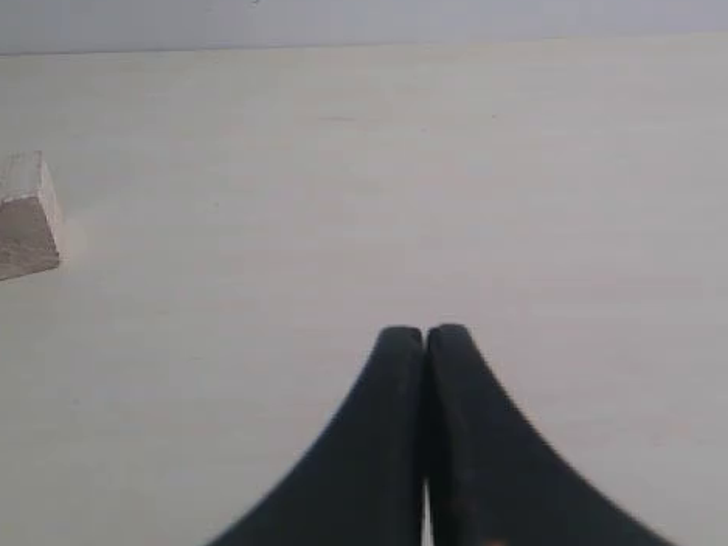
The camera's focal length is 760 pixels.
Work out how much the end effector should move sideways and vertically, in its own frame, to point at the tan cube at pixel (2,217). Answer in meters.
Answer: 0.219 left, 0.094 down
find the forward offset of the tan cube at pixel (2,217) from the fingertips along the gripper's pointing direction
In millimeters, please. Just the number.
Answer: 279
